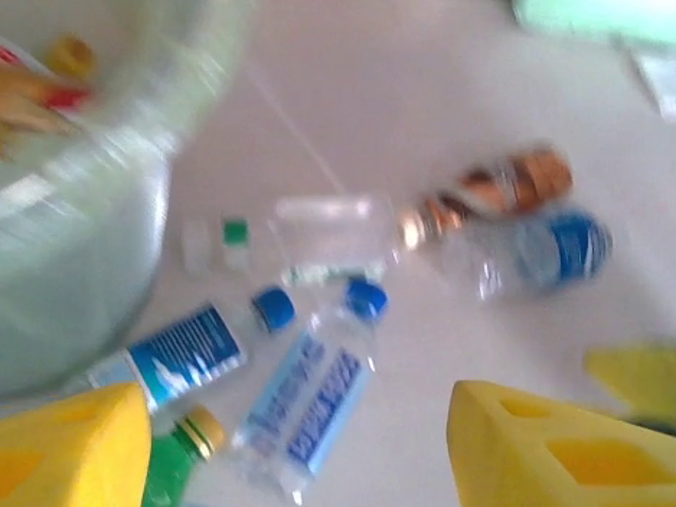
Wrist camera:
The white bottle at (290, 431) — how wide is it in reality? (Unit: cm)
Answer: around 5.5 cm
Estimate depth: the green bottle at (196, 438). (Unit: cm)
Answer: around 35.0 cm
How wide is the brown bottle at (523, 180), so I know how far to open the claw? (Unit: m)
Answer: around 0.045 m
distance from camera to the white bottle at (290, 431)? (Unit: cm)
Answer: around 35.0 cm
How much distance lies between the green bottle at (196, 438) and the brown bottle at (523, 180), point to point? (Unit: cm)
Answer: around 33.2 cm
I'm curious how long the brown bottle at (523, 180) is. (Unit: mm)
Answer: around 159 mm
